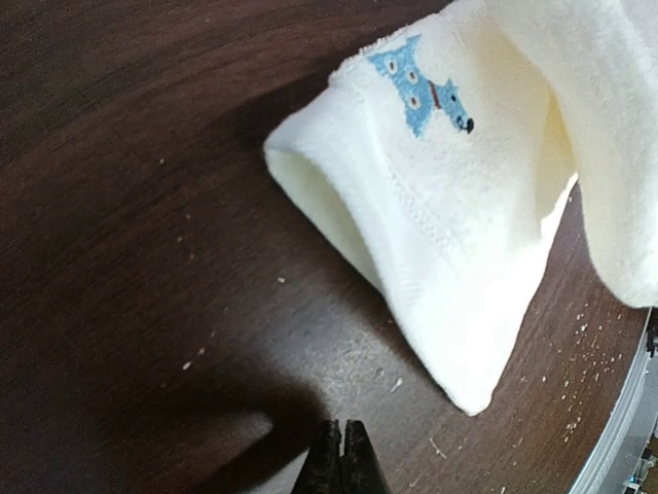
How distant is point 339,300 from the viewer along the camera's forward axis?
10.1 centimetres

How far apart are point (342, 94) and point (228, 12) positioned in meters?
0.044

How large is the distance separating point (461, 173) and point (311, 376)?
83 millimetres

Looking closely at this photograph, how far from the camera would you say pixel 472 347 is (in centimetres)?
12.2

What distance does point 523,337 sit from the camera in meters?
0.153

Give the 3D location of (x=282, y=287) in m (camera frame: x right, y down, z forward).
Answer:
(-0.015, 0.008, 0.093)

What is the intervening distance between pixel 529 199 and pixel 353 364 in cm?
10.1

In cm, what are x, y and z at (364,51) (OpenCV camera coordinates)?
(0.9, -6.7, 9.9)

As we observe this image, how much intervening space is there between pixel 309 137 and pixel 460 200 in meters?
0.062

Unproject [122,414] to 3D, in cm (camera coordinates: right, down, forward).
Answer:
(-5.5, 4.0, 7.1)

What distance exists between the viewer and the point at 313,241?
97 millimetres

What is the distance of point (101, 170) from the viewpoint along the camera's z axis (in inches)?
2.70

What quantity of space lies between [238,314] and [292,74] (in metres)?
0.070

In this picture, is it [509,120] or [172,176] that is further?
[509,120]

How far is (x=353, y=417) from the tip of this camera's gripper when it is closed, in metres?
0.013

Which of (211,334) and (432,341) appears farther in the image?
(432,341)

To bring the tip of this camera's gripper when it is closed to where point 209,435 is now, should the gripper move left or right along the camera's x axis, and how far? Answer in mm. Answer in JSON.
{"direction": "left", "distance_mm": 37}

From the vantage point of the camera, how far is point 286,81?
0.091 metres

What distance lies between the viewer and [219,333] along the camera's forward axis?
0.277ft

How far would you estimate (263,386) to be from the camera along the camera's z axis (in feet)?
0.296

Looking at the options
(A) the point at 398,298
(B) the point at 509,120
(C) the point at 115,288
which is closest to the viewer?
(C) the point at 115,288

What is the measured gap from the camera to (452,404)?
0.422 ft

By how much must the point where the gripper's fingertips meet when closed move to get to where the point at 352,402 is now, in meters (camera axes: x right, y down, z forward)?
(0.004, -0.006, 0.011)

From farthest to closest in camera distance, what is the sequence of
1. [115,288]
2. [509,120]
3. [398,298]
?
[509,120] > [398,298] > [115,288]

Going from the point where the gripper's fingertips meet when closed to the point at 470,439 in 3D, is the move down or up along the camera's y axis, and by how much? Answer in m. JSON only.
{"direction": "down", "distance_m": 0.031}

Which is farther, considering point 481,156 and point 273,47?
point 481,156

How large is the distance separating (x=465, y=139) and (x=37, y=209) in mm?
133
